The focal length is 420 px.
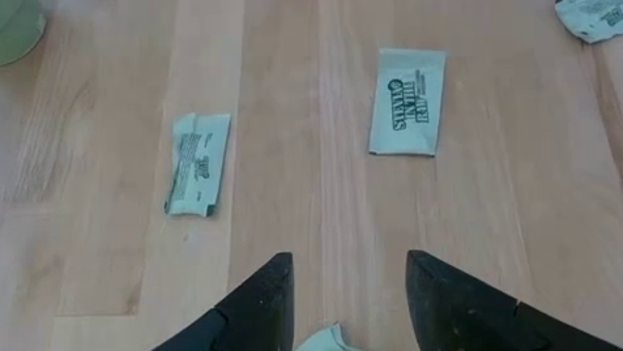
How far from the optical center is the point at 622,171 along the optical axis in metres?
0.193

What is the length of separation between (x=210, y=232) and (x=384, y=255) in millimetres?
87

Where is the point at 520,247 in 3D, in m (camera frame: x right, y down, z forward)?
(0.093, 0.032, 0.188)

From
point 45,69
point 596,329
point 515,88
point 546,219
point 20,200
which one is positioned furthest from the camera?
point 45,69

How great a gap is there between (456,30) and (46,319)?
0.874 ft

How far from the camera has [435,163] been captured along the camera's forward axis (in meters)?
0.209

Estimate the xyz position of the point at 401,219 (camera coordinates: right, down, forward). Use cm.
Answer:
(4.3, 2.1, 20.1)

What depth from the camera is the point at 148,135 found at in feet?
0.801

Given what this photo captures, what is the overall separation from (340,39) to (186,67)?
0.094 metres

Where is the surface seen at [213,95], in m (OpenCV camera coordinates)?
(-0.057, -0.046, 0.247)

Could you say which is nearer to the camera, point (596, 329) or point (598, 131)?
point (596, 329)

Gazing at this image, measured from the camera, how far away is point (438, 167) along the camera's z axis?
0.208 m

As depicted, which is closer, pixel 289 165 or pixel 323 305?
pixel 323 305

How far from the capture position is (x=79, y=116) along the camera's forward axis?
0.258 meters

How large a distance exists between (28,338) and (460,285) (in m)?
0.222

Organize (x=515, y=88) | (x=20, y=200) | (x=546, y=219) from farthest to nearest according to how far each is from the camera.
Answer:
(x=20, y=200), (x=515, y=88), (x=546, y=219)

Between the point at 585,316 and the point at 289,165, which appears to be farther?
the point at 289,165

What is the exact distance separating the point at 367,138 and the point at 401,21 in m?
0.077

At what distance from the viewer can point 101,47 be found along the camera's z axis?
0.909ft

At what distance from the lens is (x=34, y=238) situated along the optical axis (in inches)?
9.05

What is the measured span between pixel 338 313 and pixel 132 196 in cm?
12.8

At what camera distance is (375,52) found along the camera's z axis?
240 millimetres

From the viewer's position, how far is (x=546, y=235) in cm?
18.8
